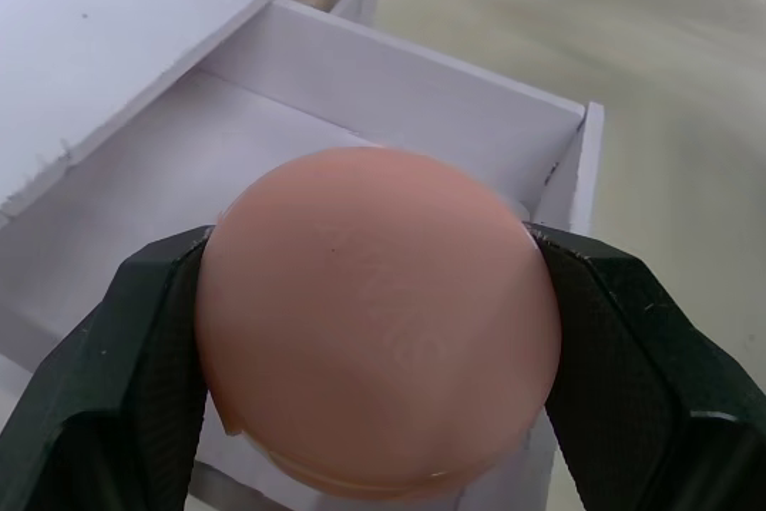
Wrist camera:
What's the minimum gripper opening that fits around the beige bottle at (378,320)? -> 5.1 centimeters
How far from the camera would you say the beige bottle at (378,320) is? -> 7.3 centimeters
